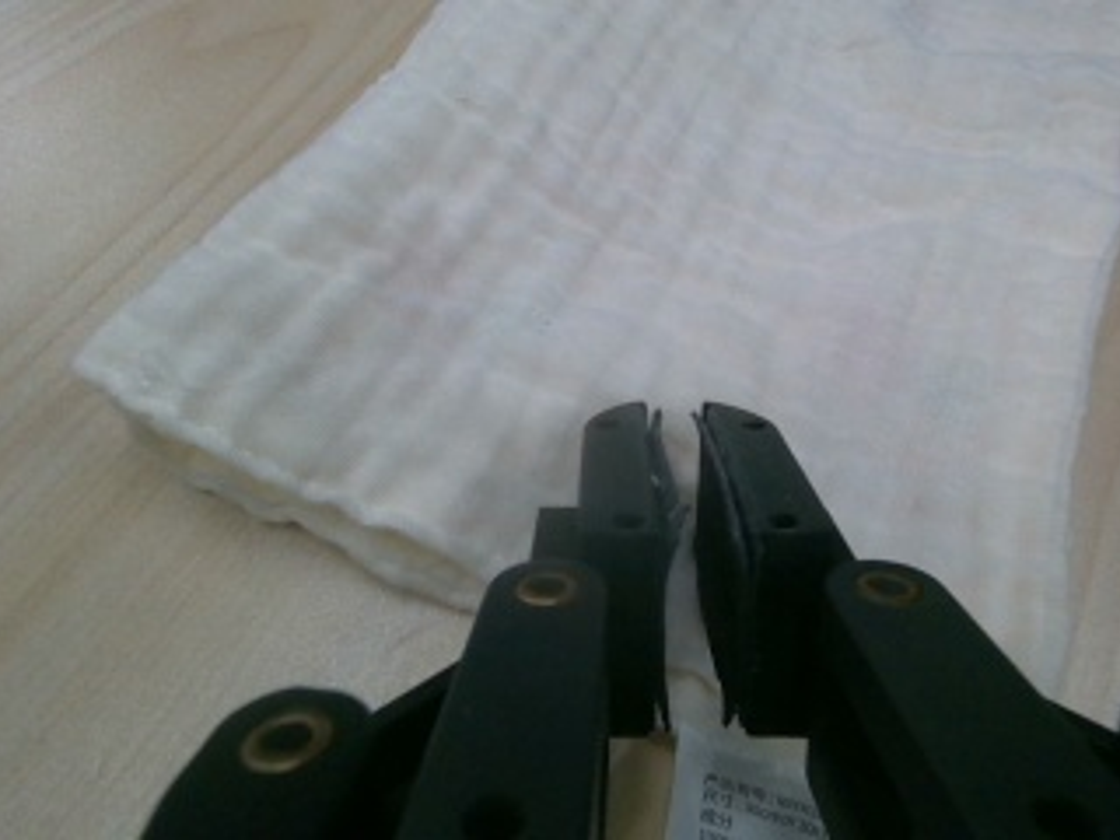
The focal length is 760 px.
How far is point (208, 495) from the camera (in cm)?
10.9
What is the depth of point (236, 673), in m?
0.10
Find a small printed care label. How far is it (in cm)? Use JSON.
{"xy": [719, 789], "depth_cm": 8.9}
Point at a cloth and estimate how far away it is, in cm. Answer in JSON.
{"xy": [698, 264], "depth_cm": 12.4}
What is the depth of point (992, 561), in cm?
11.9
